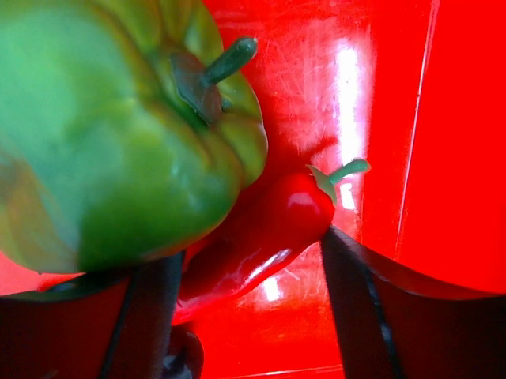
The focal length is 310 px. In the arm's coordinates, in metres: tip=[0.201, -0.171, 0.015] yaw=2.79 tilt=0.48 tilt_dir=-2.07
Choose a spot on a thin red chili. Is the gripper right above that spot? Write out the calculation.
Thin red chili: pixel (262, 233)
Where the gripper would land: (249, 224)
Gap right in the image ≈ 0.004 m
Gap up in the image ≈ 0.010 m, after correcting for the viewing angle (in raw pixels, the point is below the landing spot)
Image right, in the arm's axes = (cos(yaw), sin(yaw)) = (cos(2.79), sin(2.79)) = (-0.939, 0.344)
Image up, in the arm's axes = (-sin(yaw), cos(yaw)) = (-0.344, -0.939)
Move = gap right · image right + gap up · image up = 0.004 · (-0.939, 0.344) + 0.010 · (-0.344, -0.939) = (-0.007, -0.008) m
Target = tip + move = (0.201, -0.171) + (-0.007, -0.008) = (0.194, -0.179) m
Distance to move = √((-0.007)² + (-0.008)²) = 0.011 m
Lined up (within 0.02 m)? 0.011 < 0.02, so yes
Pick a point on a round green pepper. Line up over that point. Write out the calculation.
Round green pepper: pixel (119, 142)
Where the gripper would land: (249, 224)
Gap right in the image ≈ -0.032 m
Gap up in the image ≈ 0.059 m
Image right, in the arm's axes = (cos(yaw), sin(yaw)) = (cos(2.79), sin(2.79)) = (-0.939, 0.344)
Image up, in the arm's axes = (-sin(yaw), cos(yaw)) = (-0.344, -0.939)
Move = gap right · image right + gap up · image up = -0.032 · (-0.939, 0.344) + 0.059 · (-0.344, -0.939) = (0.010, -0.066) m
Target = tip + move = (0.201, -0.171) + (0.010, -0.066) = (0.211, -0.237) m
Distance to move = √(0.010² + (-0.066)²) = 0.067 m
Already lined up (within 0.02 m)? 0.067 ≥ 0.02, so no
